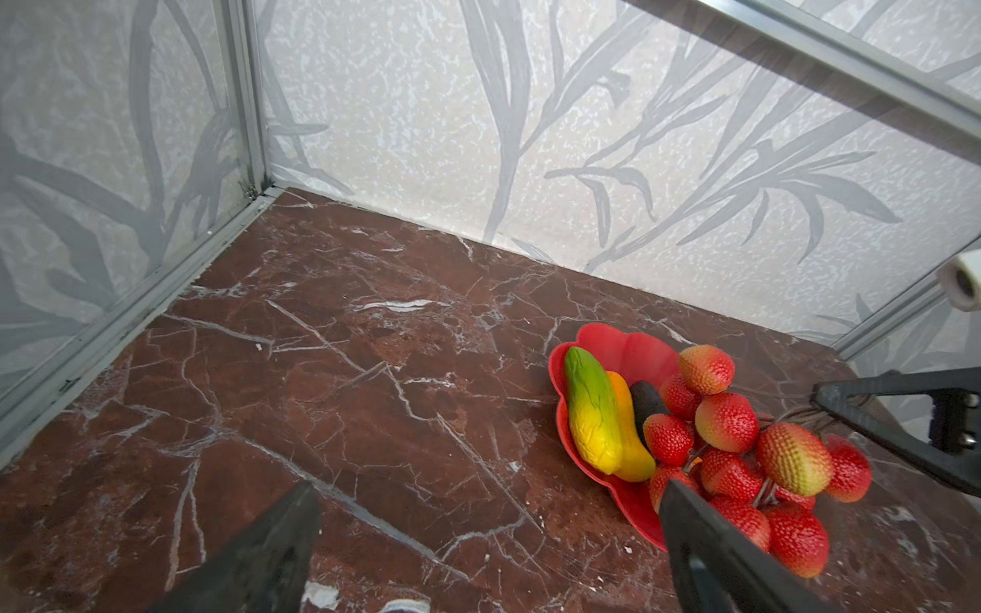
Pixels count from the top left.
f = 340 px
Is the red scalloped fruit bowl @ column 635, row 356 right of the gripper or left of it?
Right.
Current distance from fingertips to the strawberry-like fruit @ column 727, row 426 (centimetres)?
24.4 centimetres.
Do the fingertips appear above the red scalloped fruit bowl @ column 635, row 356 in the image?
No.
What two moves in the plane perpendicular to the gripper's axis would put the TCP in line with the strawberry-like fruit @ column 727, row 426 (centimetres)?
Right 18.0 centimetres, down 10.3 centimetres.
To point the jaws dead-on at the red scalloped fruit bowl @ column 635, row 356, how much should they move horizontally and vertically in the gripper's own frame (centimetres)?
Right 20.2 centimetres, down 17.7 centimetres.
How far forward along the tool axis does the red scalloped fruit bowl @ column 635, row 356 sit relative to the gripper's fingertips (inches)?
12.6 inches.
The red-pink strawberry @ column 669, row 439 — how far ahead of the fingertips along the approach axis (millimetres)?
160 millimetres.
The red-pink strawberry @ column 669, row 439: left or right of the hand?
Right.
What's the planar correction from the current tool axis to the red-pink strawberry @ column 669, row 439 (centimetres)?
Right 16.3 centimetres, down 14.9 centimetres.
